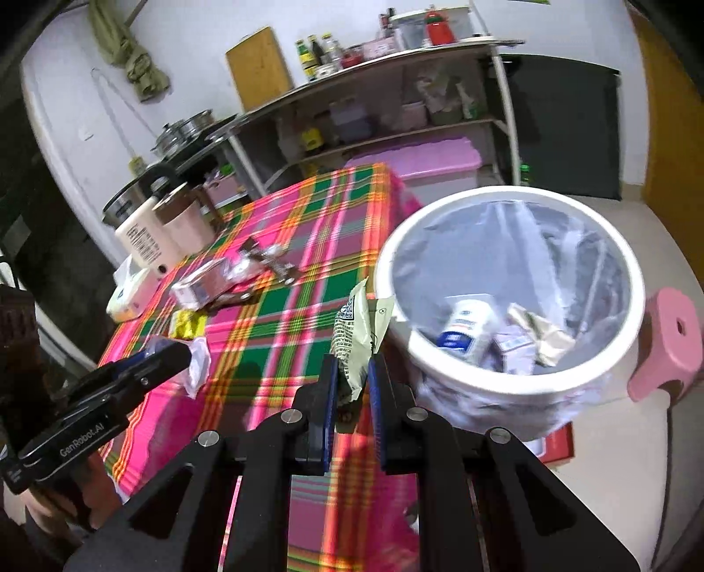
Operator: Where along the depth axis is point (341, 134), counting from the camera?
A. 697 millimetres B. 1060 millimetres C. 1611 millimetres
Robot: B.
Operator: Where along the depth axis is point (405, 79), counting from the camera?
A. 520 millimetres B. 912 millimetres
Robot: B.
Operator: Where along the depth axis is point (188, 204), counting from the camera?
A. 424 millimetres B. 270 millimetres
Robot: A.
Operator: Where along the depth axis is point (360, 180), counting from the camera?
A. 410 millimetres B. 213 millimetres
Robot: A.
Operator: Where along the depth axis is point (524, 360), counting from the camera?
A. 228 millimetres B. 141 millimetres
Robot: A.
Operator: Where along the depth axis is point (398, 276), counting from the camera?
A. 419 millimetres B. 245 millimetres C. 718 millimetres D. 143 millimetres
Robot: B.
